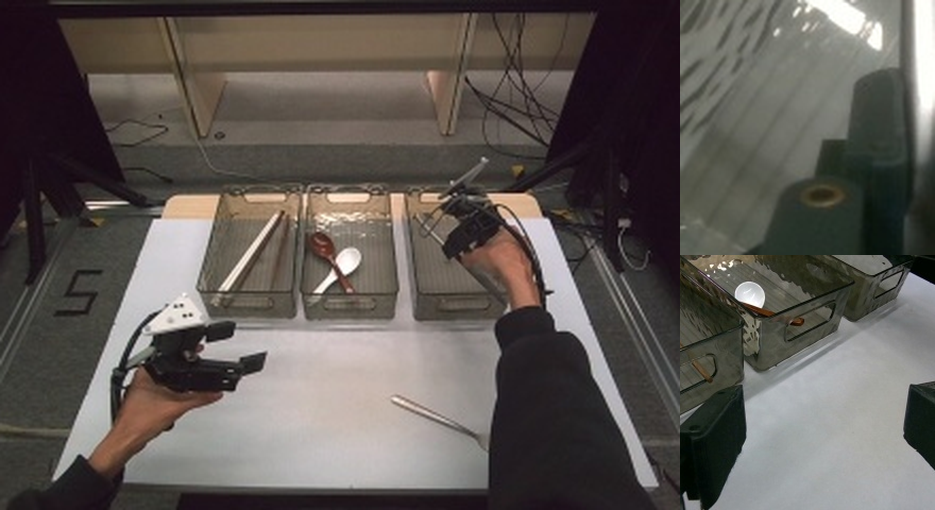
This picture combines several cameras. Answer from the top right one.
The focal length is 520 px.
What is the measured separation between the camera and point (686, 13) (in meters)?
0.12

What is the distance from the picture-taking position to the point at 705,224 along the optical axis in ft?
0.62

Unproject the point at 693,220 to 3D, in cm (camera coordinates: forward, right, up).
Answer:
(19.0, -3.8, -3.1)

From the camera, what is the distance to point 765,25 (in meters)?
0.18

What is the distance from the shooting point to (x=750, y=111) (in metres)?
0.19

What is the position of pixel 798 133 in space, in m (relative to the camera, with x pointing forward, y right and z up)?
(0.187, -0.002, -0.002)

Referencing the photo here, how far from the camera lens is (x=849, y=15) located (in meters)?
0.18

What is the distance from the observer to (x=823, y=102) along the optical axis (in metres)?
0.19

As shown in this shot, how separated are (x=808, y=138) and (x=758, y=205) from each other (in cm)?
2.9

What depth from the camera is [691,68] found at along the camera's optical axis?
144mm

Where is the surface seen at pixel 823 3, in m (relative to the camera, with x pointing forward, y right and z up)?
(0.186, 0.006, 0.045)

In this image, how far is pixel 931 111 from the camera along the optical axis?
0.09 m

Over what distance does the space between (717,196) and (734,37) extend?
59 mm

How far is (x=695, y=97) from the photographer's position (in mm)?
163
